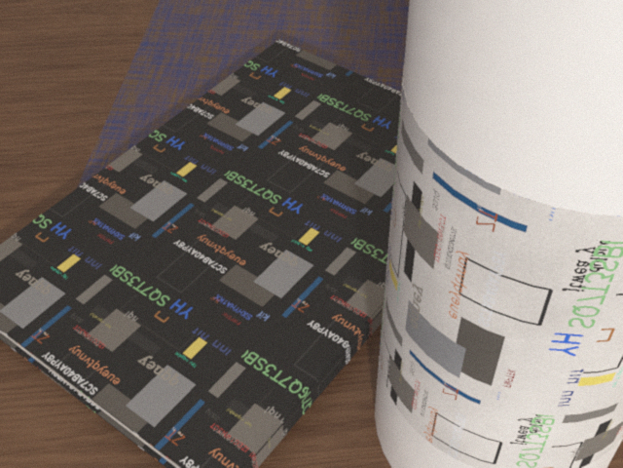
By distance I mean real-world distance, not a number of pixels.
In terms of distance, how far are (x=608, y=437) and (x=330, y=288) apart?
0.13 meters

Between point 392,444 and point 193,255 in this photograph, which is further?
point 193,255

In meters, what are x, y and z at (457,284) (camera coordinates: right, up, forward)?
(0.036, -0.012, 0.198)

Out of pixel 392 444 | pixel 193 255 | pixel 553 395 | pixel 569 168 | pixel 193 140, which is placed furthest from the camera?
pixel 193 140

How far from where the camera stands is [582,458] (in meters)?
0.24

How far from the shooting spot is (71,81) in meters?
0.46

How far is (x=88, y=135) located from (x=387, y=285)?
23.8cm

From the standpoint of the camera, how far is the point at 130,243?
35.2 cm

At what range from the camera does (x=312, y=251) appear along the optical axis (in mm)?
347

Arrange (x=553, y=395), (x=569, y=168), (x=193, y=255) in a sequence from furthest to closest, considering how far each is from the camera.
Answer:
1. (x=193, y=255)
2. (x=553, y=395)
3. (x=569, y=168)

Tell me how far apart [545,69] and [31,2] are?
446 millimetres

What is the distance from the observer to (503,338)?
0.657 ft

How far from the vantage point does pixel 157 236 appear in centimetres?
35.4

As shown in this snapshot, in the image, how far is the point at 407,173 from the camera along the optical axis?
199 millimetres

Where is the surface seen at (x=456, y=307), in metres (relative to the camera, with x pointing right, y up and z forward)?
(0.037, -0.019, 0.203)

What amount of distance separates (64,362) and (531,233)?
20.4 cm

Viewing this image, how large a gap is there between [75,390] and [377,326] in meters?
0.12

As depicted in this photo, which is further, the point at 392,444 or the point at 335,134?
the point at 335,134

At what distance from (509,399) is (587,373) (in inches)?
0.90

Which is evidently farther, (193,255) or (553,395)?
(193,255)

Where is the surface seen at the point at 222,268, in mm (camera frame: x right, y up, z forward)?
(-38, -15, 341)

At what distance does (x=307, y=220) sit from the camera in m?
0.36

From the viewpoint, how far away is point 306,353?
31.1cm
